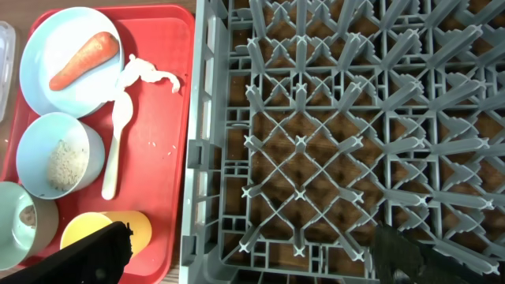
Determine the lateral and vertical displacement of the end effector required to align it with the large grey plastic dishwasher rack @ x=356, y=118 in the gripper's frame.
128 mm right and 33 mm down
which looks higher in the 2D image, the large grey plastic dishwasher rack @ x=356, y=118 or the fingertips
The large grey plastic dishwasher rack @ x=356, y=118
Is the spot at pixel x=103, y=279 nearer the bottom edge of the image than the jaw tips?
Yes
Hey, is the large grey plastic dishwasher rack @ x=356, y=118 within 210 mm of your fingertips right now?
No
